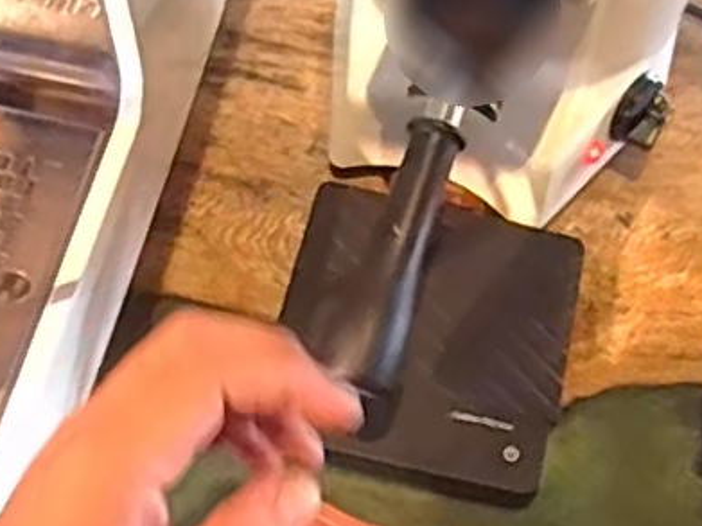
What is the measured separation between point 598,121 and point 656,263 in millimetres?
95

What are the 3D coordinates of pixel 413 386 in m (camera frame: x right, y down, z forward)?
(0.034, 0.066, 0.550)

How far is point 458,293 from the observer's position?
0.577m

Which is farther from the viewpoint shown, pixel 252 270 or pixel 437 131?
pixel 252 270

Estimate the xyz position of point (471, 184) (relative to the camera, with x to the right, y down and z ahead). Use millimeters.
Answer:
(70, -45, 612)

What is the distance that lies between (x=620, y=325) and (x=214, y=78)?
293 millimetres

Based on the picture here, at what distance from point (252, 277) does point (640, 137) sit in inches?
9.55

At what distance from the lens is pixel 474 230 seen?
0.600 m

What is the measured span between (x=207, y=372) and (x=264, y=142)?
0.361 metres

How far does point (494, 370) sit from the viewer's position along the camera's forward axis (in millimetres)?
555

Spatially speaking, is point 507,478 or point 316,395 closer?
point 316,395

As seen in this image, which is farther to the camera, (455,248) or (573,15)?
(455,248)

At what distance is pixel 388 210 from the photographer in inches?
19.49

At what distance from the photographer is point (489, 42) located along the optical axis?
0.543 metres

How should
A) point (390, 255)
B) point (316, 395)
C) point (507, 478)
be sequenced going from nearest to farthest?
point (316, 395) < point (390, 255) < point (507, 478)

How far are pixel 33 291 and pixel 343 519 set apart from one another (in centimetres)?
19.6

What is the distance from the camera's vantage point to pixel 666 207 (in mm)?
650

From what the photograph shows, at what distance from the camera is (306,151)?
65.3 cm

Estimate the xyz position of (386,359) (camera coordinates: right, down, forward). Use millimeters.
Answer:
(17, 45, 475)

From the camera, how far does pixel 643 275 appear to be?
2.048 ft

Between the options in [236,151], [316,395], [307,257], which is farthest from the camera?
[236,151]

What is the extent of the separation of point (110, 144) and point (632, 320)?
0.314 m

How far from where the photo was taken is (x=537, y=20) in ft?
1.755
